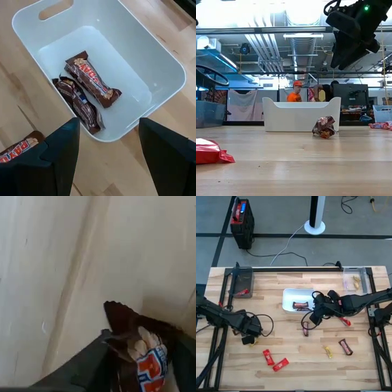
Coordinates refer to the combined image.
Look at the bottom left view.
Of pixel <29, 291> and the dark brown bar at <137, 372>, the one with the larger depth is pixel <29, 291>.
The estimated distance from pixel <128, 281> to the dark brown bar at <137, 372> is 1.6 inches.
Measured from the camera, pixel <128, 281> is 4.2 inches away.
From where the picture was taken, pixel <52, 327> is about 5.0 inches away.
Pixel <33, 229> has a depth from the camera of 4.4 inches.
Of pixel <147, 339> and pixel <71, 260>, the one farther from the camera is pixel <71, 260>.
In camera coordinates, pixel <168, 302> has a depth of 4.1 inches.
